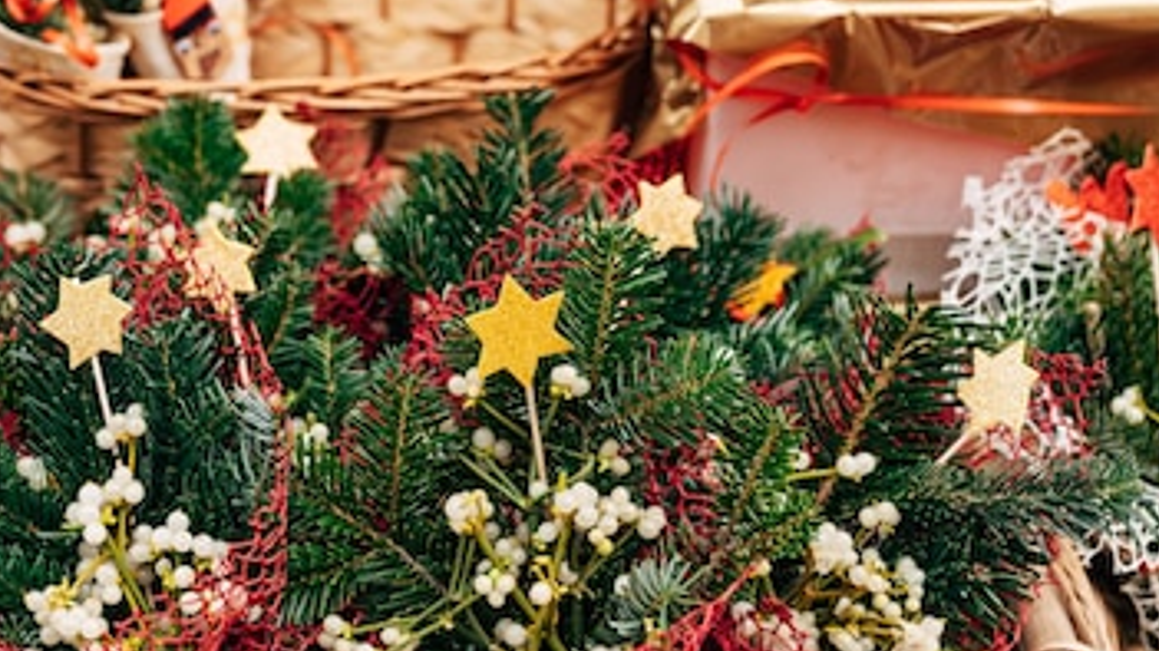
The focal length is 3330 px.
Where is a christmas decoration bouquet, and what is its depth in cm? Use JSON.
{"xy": [665, 474], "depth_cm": 132.8}
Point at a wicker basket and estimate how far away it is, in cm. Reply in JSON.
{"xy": [351, 44], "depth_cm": 181.9}
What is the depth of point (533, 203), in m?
1.41
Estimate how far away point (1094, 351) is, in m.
1.49
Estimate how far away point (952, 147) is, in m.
1.62
